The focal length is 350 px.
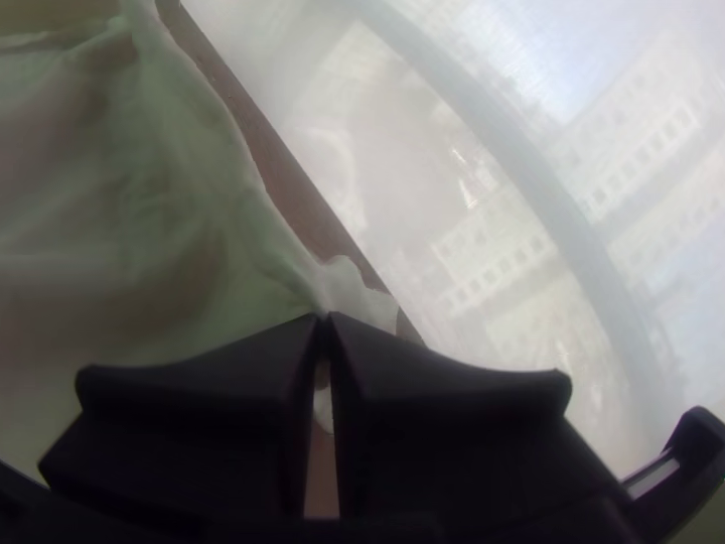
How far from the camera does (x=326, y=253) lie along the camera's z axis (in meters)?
0.340

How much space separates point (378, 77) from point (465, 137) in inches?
7.64

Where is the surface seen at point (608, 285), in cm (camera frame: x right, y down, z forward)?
(38.5, 3.4, 44.0)

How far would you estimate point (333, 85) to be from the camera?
591 mm

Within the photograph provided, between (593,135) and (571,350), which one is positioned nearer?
(593,135)

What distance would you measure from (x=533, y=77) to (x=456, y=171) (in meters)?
0.202

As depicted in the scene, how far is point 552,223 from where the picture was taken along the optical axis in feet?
1.540

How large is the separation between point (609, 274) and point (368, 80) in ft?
1.733

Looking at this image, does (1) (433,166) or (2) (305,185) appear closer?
(2) (305,185)

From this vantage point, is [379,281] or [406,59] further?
[406,59]

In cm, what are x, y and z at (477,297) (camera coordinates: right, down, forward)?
(19.3, 4.6, 55.7)

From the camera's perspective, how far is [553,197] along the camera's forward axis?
0.460m

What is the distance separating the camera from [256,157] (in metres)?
0.347

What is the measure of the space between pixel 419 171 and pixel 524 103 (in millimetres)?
212

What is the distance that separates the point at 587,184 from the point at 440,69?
0.978 feet

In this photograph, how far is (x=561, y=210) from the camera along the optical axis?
45.7cm

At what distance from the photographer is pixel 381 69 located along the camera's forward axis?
21.15 inches

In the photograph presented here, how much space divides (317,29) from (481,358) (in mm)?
698

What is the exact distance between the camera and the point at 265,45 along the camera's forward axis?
24.92 inches

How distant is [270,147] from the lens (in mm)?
369

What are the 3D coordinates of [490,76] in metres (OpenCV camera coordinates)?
(0.209, -0.295, 0.449)
